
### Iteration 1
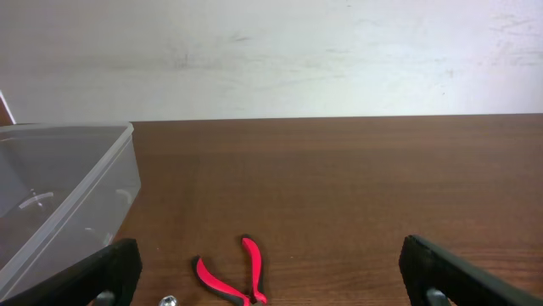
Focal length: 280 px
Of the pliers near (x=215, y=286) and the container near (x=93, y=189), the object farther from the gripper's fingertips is the container.

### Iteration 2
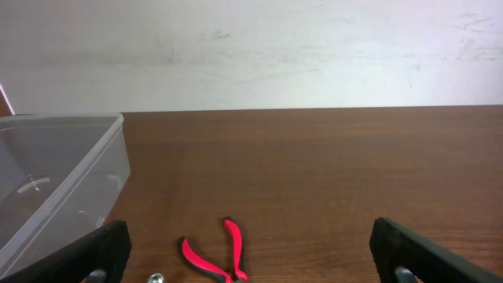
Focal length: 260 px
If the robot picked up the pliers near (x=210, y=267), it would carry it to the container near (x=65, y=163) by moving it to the left in the frame.
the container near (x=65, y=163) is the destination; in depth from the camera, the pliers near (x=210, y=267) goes farther
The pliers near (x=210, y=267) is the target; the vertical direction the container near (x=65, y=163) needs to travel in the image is down.
